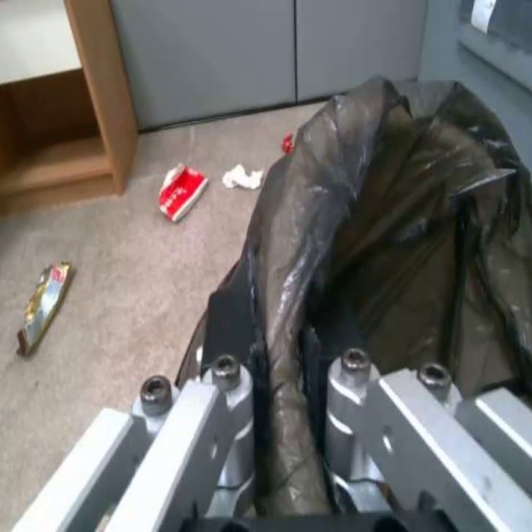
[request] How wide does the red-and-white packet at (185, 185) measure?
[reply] 9.6 cm
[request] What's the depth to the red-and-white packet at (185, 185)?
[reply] 99.1 cm
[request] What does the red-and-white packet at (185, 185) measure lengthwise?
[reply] 14.4 cm
